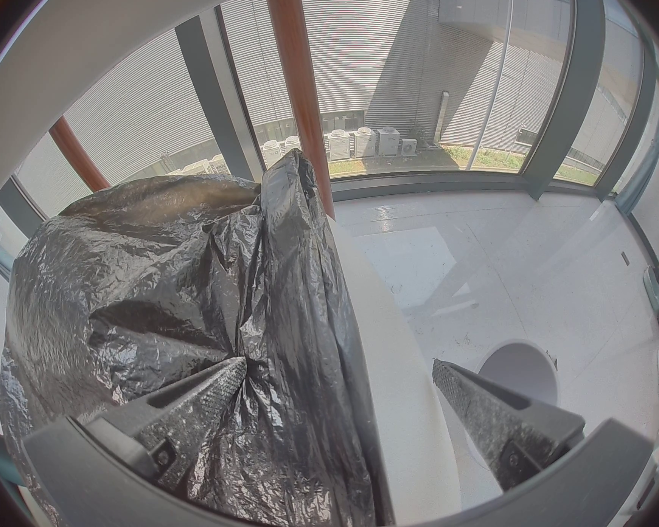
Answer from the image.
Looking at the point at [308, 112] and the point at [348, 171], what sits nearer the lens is the point at [308, 112].
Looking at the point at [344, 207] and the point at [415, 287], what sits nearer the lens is the point at [415, 287].
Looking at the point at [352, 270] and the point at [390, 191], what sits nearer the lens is the point at [352, 270].
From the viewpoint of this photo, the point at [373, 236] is 26.6 inches away.
